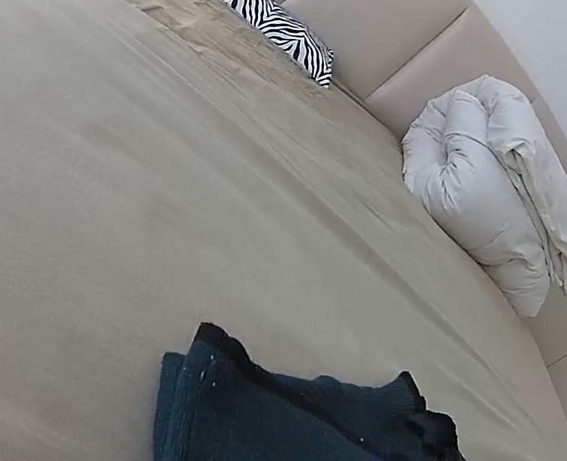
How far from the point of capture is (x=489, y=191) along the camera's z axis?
114.6 cm

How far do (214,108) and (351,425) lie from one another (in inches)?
15.07

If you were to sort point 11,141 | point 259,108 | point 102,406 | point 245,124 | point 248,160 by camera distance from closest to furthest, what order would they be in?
point 102,406, point 11,141, point 248,160, point 245,124, point 259,108

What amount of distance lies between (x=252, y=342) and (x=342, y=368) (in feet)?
0.312

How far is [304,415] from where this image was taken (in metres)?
0.238

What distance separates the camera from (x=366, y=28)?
1.495m

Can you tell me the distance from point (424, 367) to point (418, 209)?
721 millimetres

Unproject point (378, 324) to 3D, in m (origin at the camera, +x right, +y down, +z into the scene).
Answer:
(0.096, 0.092, 0.448)

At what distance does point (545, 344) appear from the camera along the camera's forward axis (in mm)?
2035

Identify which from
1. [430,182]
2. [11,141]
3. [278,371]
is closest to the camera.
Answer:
[11,141]

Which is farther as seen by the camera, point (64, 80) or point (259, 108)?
point (259, 108)

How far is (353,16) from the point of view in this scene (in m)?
1.474

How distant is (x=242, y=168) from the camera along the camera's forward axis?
1.476 ft

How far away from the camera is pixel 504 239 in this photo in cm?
118.5

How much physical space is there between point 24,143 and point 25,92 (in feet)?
0.197

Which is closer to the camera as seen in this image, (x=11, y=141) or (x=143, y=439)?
(x=143, y=439)

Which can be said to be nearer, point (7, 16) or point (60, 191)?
point (60, 191)

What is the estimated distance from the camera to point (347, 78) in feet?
5.198

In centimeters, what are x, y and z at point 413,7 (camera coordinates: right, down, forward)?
(45.8, -82.4, 146.6)

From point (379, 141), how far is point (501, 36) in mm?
819

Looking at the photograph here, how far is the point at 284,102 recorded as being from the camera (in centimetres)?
83.8

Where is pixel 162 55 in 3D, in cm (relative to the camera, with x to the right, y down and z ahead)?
(-14.0, -22.1, 51.8)

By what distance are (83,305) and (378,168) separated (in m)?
0.966
